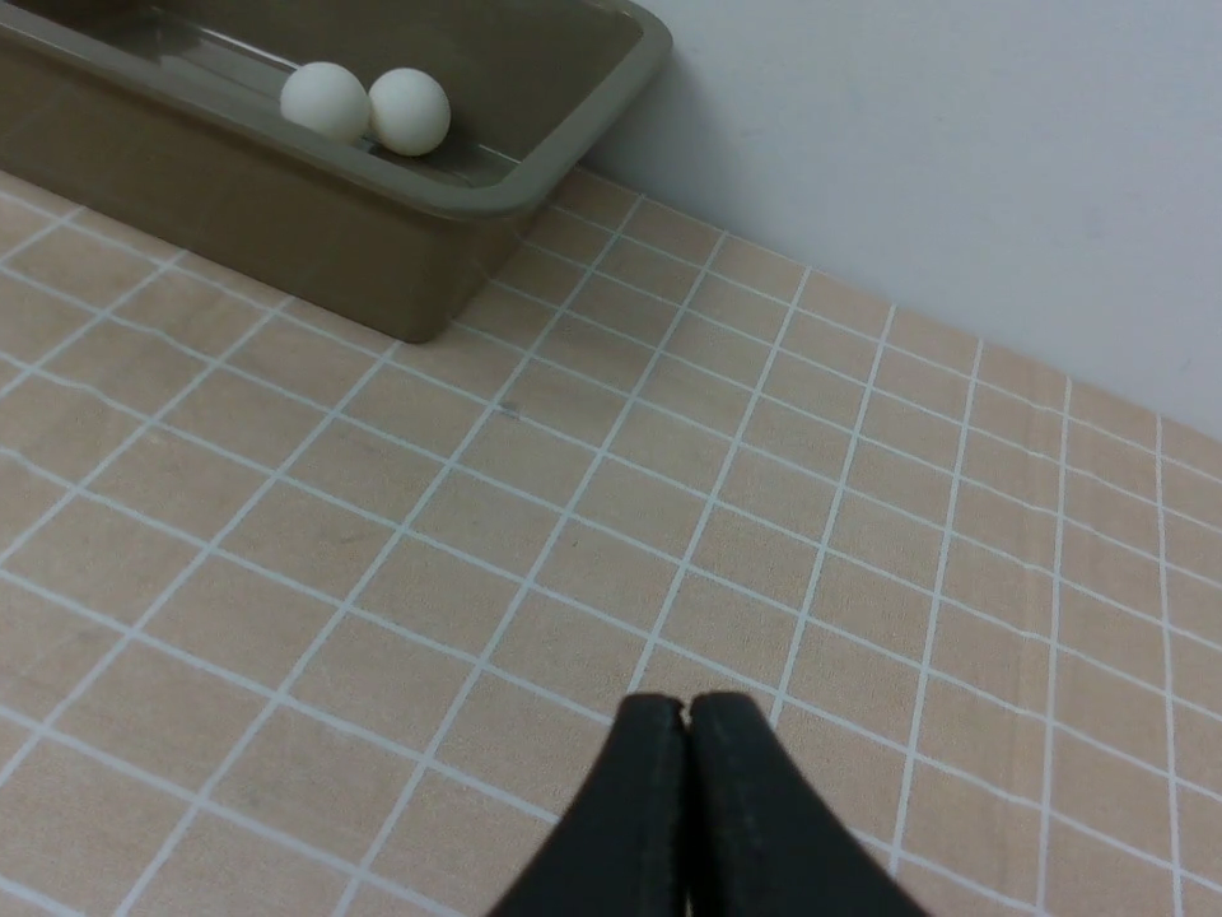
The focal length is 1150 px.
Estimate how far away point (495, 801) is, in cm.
34.4
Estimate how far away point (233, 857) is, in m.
0.311
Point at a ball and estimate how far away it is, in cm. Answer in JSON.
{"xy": [411, 116], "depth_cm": 55.4}
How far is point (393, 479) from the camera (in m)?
0.425
